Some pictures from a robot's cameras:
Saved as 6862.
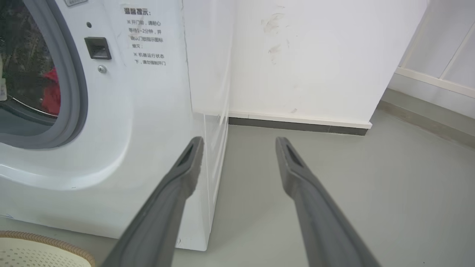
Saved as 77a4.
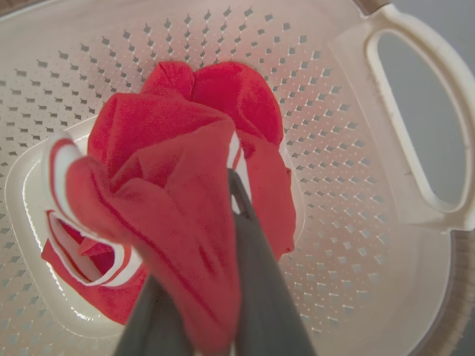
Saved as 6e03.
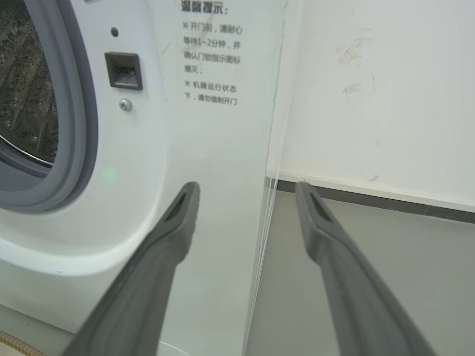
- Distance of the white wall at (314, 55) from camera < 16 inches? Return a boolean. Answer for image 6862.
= False
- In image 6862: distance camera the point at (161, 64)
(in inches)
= 6.8
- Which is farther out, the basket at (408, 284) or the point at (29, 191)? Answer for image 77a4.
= point at (29, 191)
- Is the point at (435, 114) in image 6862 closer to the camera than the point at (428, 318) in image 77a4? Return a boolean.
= False
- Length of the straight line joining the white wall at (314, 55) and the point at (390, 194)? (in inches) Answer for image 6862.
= 22.8
